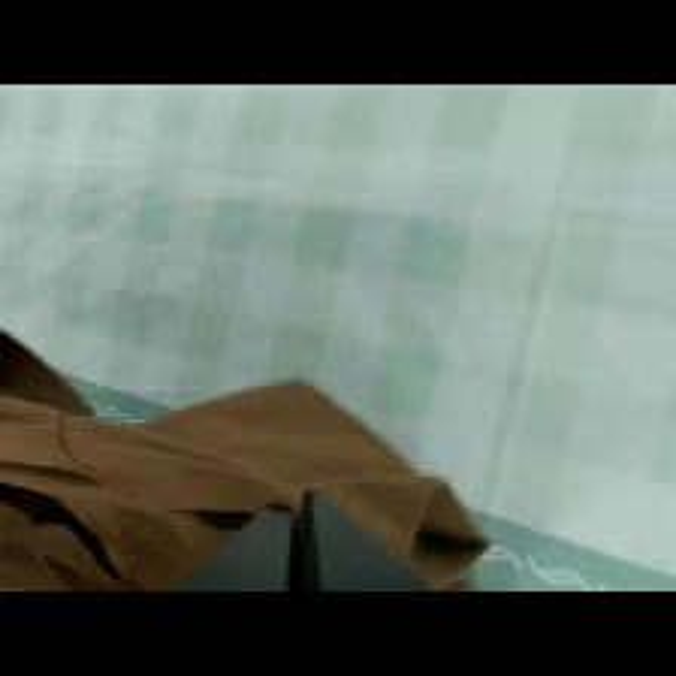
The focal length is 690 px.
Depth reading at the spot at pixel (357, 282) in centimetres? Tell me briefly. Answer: Maybe 44.0 cm.
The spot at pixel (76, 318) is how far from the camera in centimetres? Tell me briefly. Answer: 56.7 cm.
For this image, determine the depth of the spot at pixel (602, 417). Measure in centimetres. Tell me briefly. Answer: It's 35.6 cm away.
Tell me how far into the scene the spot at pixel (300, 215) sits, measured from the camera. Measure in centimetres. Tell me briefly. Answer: Approximately 46.8 cm.
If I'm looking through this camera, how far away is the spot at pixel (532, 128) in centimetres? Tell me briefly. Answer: 39.7 cm, roughly.
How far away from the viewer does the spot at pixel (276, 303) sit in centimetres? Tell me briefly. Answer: Somewhere near 47.1 cm.
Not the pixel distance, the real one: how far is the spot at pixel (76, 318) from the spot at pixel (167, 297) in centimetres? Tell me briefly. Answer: Around 9.5 cm.
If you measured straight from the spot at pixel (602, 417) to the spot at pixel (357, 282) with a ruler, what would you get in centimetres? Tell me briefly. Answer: About 16.6 cm.
